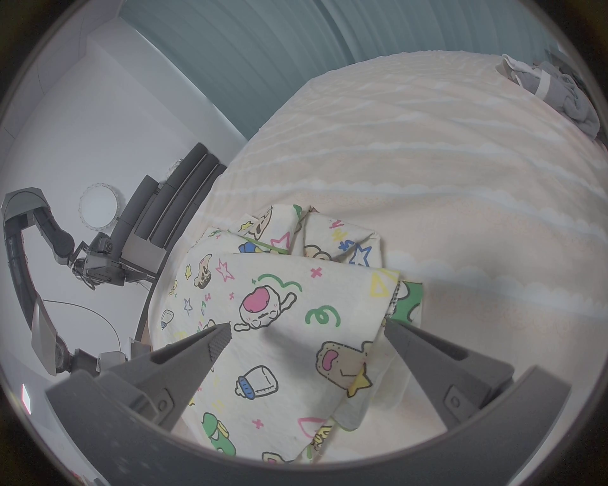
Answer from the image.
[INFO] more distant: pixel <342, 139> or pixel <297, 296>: pixel <342, 139>
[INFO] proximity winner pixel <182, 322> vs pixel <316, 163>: pixel <182, 322>
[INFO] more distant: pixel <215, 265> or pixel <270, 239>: pixel <215, 265>
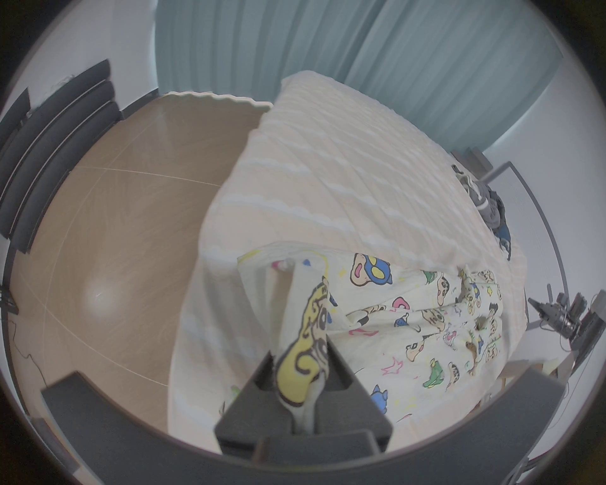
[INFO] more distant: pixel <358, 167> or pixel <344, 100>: pixel <344, 100>
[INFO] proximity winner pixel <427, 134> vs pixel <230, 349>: pixel <230, 349>
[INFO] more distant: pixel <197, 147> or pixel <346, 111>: pixel <197, 147>
